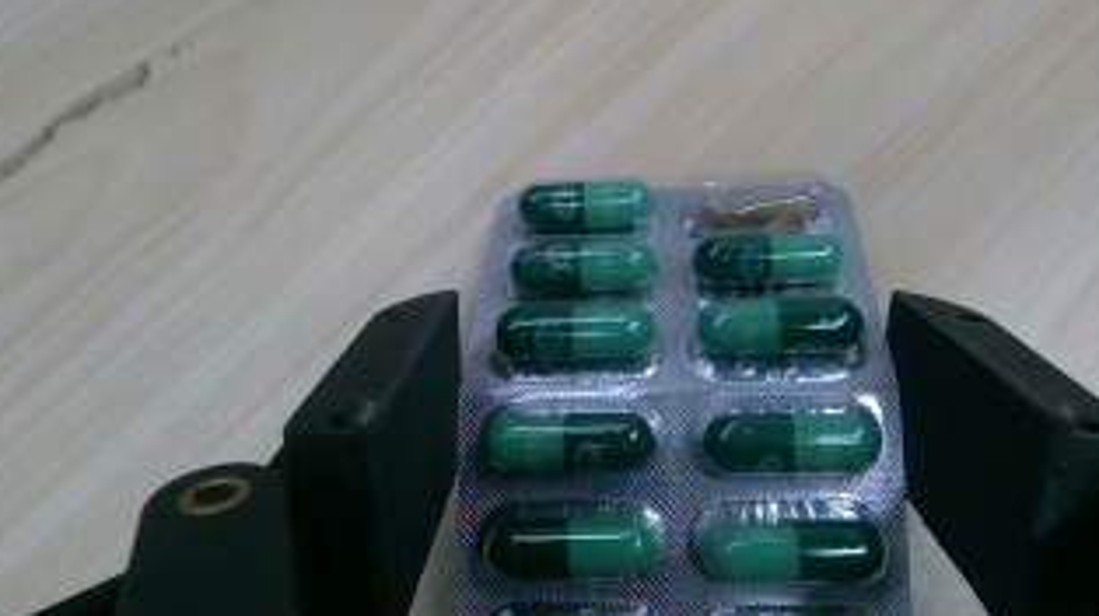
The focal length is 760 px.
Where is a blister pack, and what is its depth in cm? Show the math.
Location: (684, 551)
Opposite edges: (460, 444), (897, 444)
Span in pixels = 897 - 460 = 437 px
Actual span: about 5.0 cm
Distance = focal length * actual span / span in pixels = 760 * 5.0 / 437 = 8.7 cm
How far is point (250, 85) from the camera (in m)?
0.149
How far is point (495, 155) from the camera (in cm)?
14.1
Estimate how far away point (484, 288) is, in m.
0.099
